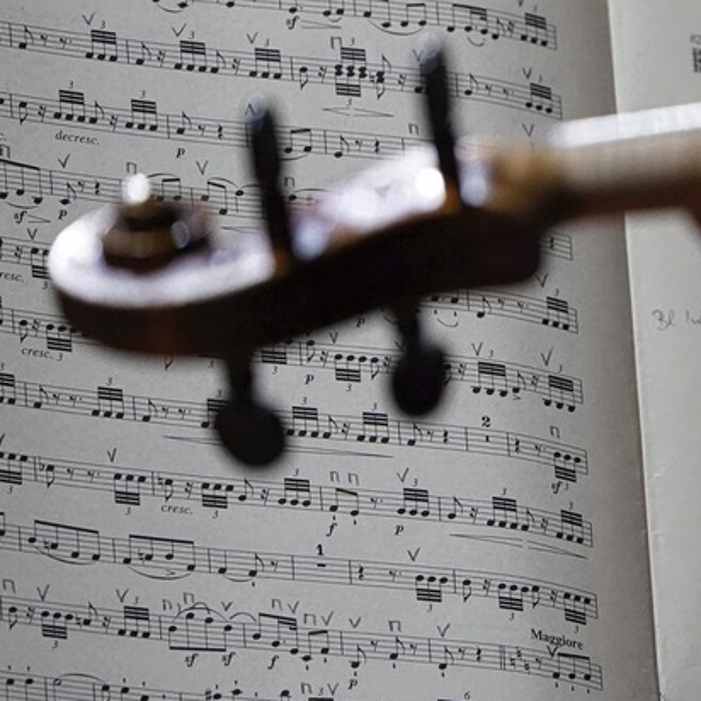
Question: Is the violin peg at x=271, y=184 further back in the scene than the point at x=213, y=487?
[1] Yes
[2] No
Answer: [2] No

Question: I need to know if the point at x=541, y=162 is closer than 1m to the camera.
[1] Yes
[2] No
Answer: [1] Yes

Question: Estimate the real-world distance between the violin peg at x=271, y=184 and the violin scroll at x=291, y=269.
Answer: 0.025m

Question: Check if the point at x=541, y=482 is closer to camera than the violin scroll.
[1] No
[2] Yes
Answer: [1] No

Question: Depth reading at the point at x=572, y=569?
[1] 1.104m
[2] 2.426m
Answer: [1] 1.104m

